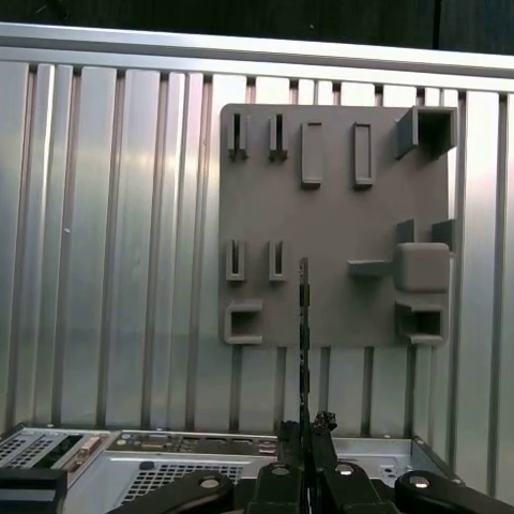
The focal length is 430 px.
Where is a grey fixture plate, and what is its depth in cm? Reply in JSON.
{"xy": [316, 186], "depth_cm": 37.9}
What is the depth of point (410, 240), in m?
0.349
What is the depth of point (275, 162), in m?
0.380
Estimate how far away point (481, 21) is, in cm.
125.5
